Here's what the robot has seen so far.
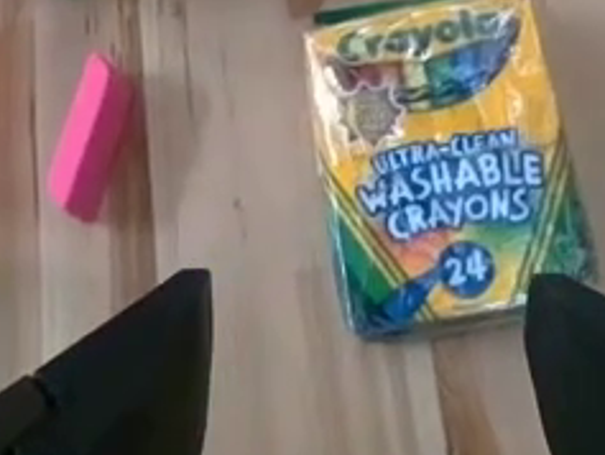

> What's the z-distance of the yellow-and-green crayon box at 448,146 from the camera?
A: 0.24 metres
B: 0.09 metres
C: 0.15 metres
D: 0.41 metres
A
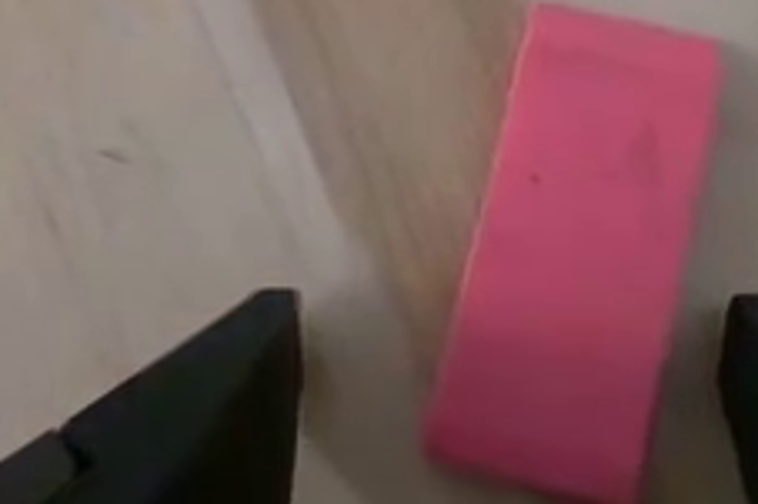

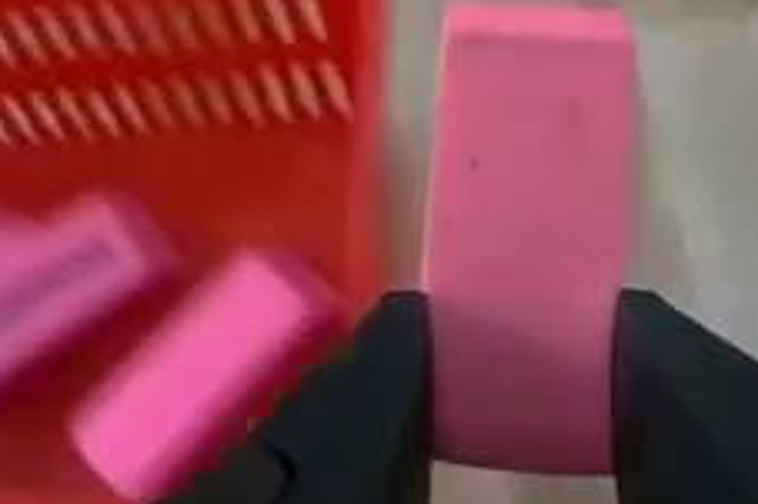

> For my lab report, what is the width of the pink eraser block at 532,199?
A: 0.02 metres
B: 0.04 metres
A
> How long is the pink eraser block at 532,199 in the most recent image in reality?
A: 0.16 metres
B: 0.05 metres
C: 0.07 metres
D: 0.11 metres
B
